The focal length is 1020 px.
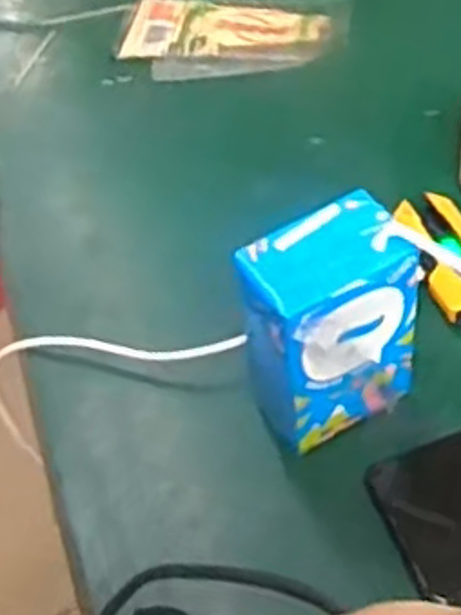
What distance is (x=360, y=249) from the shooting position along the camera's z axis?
0.41 metres

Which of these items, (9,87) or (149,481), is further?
(9,87)

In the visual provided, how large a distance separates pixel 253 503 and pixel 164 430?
5.5 centimetres

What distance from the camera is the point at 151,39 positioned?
2.224 feet

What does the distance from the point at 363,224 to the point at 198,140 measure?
225 millimetres

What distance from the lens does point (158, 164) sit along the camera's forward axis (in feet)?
1.99

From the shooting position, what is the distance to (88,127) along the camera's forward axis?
0.63 meters

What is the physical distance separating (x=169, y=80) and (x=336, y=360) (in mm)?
300

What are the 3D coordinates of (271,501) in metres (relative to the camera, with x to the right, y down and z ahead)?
(0.019, 0.089, 0.469)

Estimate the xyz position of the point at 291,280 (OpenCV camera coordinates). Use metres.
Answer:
(0.024, -0.011, 0.403)

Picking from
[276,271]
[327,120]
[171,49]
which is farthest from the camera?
[171,49]

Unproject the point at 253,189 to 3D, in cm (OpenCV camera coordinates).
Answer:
(1.3, -6.8, 58.6)

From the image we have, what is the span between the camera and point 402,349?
17.80 inches

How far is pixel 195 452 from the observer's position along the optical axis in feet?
1.58

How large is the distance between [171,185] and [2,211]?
97 millimetres

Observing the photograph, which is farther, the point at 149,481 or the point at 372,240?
the point at 149,481

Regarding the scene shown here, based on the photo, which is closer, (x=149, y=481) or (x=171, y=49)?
(x=149, y=481)

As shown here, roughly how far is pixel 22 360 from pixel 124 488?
0.10 meters

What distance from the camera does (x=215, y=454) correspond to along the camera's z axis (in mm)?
481

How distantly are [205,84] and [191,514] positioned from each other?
0.976 feet

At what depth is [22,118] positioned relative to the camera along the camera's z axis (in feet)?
2.09

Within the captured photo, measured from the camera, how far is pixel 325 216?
16.44 inches

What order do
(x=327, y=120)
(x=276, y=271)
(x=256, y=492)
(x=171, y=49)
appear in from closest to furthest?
1. (x=276, y=271)
2. (x=256, y=492)
3. (x=327, y=120)
4. (x=171, y=49)
